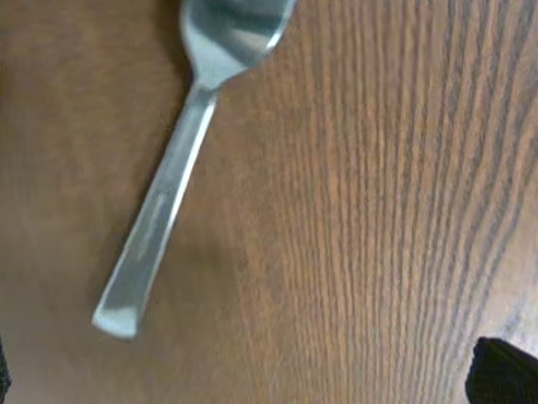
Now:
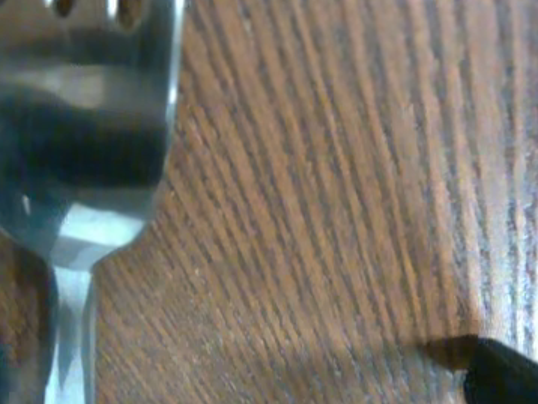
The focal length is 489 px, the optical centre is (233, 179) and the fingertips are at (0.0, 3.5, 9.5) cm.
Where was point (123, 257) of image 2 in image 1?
[230, 91]
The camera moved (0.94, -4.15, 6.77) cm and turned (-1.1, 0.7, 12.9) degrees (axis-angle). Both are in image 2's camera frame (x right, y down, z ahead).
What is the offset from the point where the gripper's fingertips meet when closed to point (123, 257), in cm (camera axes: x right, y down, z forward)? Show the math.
Same point in image 1: (230, 91)
Lens distortion: small
With the camera's turn undone = (230, 91) rotated by (1.1, -0.7, -12.9) degrees = (203, 85)
Parallax in y = 85 - 257 = -172 px
Pixels from centre = 85 - 179 = -94 px
Depth = (focal length * move down - pixels from centre * move ahead) / parallax = (489 * (-4.15) - (-94) * 6.77) / (-172) = (-2029.35 - (-636.38)) / (-172) = -1392.97 / (-172) = 8.1 cm
Right of the camera = (x - centre x) * depth / focal length = (123 - 233) * 8.1 / 489 = -1.8 cm
Down from the camera = (y - centre y) * depth / focal length = (257 - 179) * 8.1 / 489 = 1.3 cm
From the fingertips = (right, down, depth) - fingertips = (-1.8, 1.3, 8.1) - (0.0, 3.5, 9.5) = (-1.8, -2.2, -1.4) cm
Between the fingers? no
